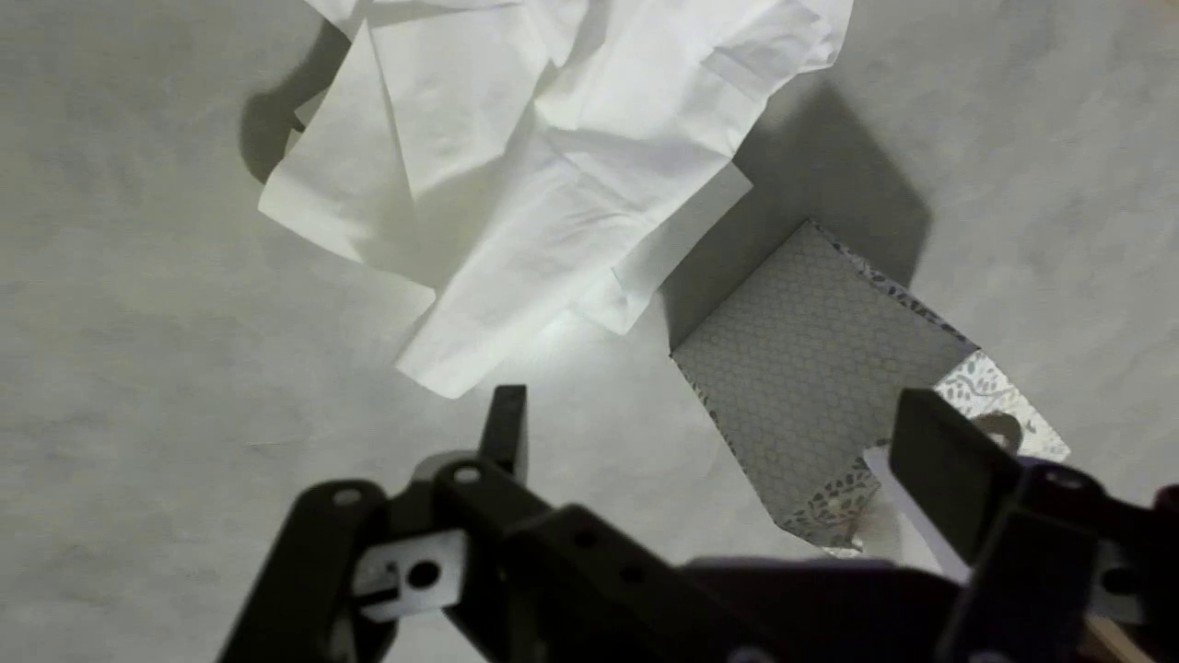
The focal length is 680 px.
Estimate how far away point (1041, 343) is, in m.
0.48
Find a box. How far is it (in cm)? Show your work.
Position in the image: (811, 368)
Edge pixels: (761, 500), (949, 325)
Size in the image = √((949 - 761)² + (500 - 325)²) = 257 px
Real size ≈ 11.1 cm
Distance = focal length × real size / size in the image = 680 × 11.1 / 257 = 29.4 cm
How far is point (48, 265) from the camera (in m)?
0.29
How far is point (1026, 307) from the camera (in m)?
0.46
